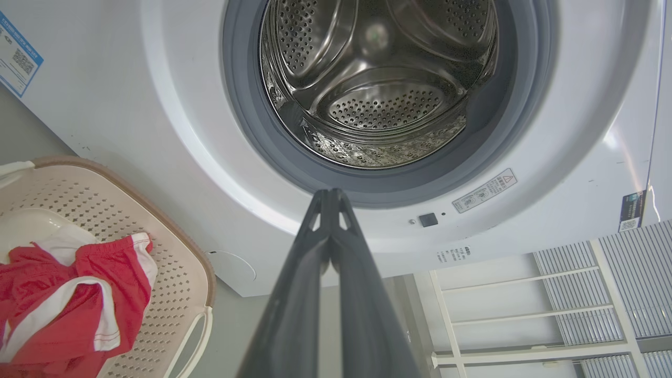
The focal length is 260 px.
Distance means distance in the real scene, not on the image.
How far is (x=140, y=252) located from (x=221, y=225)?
0.12 m

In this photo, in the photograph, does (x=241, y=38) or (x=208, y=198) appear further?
(x=208, y=198)

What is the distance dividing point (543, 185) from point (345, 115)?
0.51m

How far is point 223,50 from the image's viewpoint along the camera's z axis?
28.2cm

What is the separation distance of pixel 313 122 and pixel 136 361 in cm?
60.7

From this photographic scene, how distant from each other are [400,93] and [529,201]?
0.44 meters

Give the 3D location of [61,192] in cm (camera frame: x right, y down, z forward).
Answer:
(-37.2, 1.5, 33.7)

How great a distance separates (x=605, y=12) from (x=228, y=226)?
1.706 feet

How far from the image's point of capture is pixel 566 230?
32.1 cm

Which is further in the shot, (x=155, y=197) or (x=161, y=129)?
(x=155, y=197)

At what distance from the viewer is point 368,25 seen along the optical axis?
57.8cm

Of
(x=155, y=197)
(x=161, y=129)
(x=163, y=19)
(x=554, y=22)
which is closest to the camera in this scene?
(x=554, y=22)

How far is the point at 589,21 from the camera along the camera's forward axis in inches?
8.24

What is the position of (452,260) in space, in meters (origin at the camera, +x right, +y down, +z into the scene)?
(0.184, 0.121, 0.393)

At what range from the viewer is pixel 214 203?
0.41 metres

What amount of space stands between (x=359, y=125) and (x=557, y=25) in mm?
535

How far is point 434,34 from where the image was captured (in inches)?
21.92

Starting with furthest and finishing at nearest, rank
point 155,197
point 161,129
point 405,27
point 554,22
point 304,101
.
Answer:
point 304,101 → point 405,27 → point 155,197 → point 161,129 → point 554,22

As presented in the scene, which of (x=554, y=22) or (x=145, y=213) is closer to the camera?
(x=554, y=22)

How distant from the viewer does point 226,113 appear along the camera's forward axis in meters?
0.33

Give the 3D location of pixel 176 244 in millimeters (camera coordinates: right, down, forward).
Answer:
(-245, 99, 400)

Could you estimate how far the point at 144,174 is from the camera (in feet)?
1.28

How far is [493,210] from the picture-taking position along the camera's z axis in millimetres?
340
